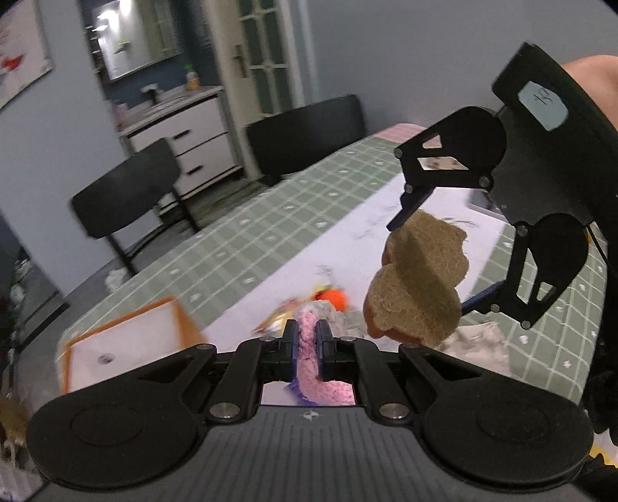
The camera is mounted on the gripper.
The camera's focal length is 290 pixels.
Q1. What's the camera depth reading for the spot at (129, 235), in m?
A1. 1.74 m.

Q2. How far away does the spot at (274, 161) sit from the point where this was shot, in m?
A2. 0.79 m.

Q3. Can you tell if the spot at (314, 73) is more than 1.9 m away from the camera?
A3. No.

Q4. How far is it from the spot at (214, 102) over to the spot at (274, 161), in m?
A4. 1.39 m.

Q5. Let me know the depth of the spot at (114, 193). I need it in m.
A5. 0.75 m.

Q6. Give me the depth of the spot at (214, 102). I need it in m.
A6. 1.74 m.

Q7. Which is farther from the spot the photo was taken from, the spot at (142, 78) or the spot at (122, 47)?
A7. The spot at (142, 78).

